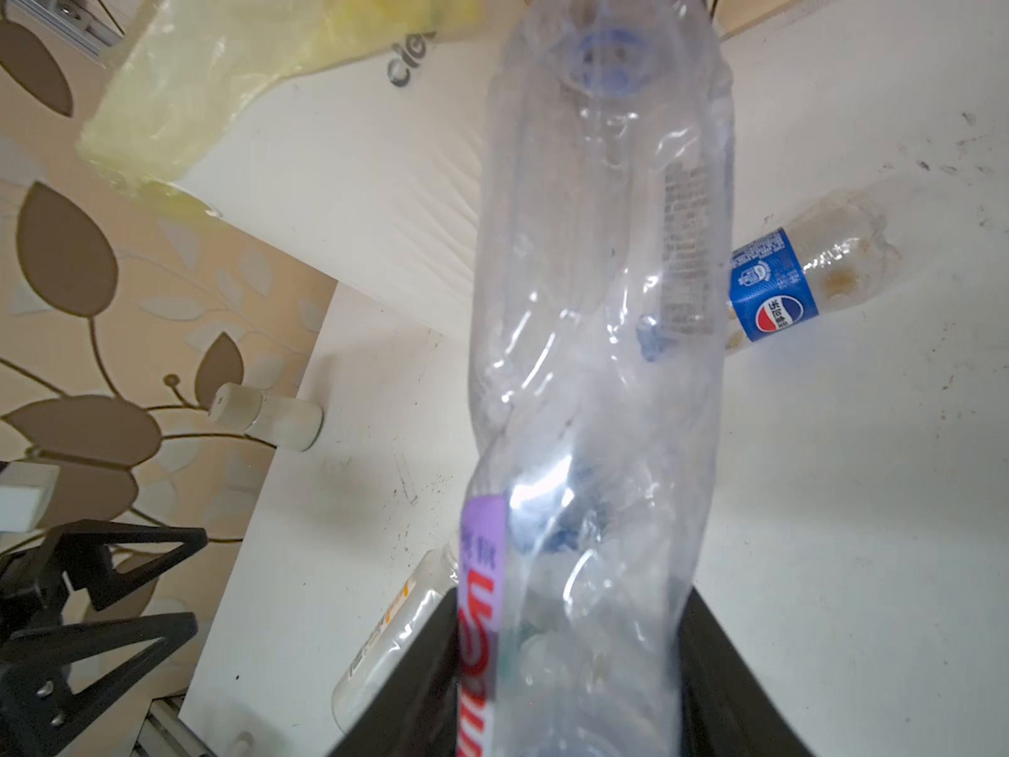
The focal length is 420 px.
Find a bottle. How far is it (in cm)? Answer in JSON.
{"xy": [812, 269], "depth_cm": 24.0}
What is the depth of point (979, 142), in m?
0.266
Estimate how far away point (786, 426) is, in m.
0.267
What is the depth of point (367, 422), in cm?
52.6
